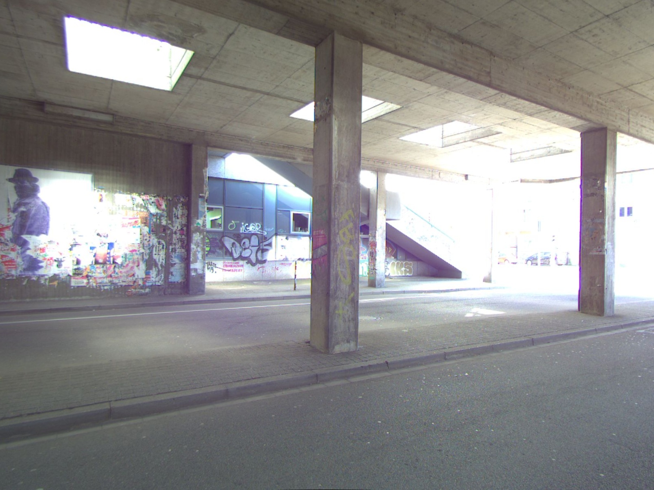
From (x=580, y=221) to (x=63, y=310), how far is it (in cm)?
1214

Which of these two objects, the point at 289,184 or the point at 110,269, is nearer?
the point at 110,269

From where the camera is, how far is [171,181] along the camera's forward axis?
1214 centimetres

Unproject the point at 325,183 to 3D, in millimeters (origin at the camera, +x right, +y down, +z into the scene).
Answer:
(-25, -770, 5231)

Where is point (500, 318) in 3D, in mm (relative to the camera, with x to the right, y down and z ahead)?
(3387, 1380, 7824)

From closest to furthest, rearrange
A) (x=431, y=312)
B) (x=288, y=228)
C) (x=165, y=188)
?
1. (x=431, y=312)
2. (x=165, y=188)
3. (x=288, y=228)

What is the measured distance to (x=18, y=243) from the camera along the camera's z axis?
10251 mm

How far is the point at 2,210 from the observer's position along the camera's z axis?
1008cm

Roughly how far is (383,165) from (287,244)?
17.5 feet

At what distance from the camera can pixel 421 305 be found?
10.4m

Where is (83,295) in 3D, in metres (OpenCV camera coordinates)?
(-6.63, 1.32, 10.98)

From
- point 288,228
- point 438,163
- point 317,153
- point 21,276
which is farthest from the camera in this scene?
point 288,228

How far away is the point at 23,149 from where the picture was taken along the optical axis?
10.3 m

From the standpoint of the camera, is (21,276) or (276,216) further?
(276,216)

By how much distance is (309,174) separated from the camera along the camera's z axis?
552cm

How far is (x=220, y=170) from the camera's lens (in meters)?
16.3

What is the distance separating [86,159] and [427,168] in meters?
12.7

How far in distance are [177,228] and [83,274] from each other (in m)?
2.74

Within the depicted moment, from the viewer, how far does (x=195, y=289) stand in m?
12.3

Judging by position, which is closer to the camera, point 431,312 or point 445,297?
point 431,312

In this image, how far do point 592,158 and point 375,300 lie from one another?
6.21 metres

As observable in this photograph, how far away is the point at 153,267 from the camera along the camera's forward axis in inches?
469

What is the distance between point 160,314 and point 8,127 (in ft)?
20.6
